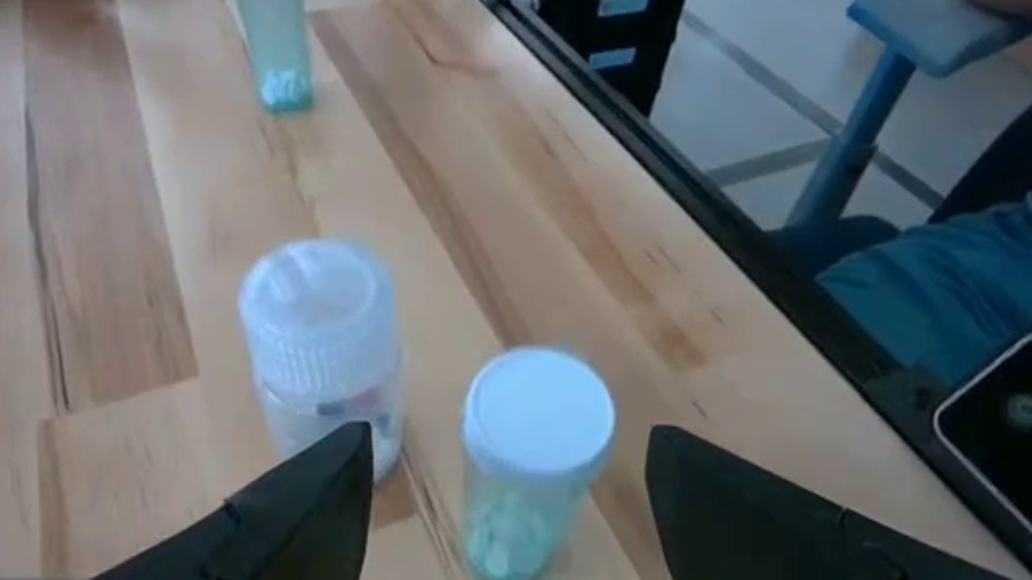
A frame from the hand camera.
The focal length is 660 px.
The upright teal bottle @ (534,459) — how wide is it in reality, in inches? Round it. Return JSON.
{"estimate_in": 1}
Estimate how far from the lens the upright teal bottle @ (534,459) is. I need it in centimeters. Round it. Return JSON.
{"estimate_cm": 12}
